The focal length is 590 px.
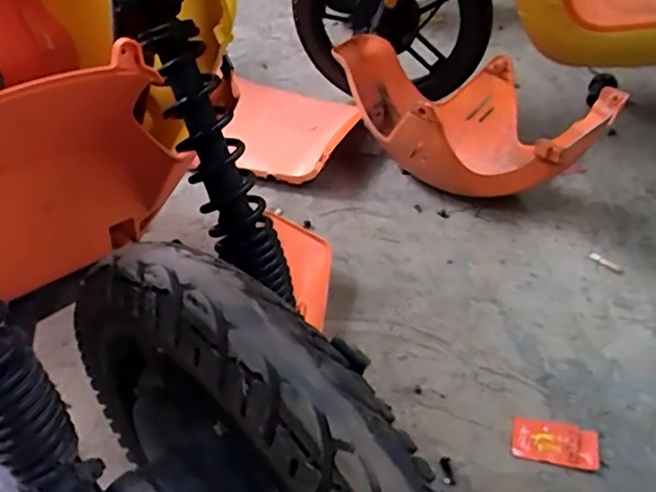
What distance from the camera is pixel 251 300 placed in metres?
0.304

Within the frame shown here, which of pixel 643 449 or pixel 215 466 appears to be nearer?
pixel 215 466

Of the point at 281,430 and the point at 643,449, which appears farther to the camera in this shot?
the point at 643,449

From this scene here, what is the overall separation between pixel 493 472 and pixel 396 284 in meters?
0.302

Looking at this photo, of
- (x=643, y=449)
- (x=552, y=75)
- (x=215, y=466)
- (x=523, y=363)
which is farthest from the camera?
(x=552, y=75)

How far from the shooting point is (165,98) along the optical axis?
533 millimetres

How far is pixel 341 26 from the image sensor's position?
137.4 centimetres

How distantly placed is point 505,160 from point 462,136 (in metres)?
0.094

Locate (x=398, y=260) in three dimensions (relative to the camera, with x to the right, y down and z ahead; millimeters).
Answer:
(106, 22, 892)

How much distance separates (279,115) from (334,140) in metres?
0.222

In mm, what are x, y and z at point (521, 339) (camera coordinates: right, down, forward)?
(248, 121, 758)

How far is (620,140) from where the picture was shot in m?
1.092

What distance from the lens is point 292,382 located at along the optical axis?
27.5cm

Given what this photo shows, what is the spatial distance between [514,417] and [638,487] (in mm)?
136

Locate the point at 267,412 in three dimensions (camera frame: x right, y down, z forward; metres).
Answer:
(-0.028, 0.077, 0.274)

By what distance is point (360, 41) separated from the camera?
3.282ft

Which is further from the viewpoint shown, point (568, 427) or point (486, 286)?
point (486, 286)

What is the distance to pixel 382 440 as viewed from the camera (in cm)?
27.2

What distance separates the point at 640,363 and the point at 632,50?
50.5cm

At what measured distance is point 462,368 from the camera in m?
0.730

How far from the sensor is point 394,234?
0.932 meters

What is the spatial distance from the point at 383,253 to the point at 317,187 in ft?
0.733

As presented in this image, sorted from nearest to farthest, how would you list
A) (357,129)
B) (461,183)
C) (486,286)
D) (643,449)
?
(643,449) < (486,286) < (461,183) < (357,129)
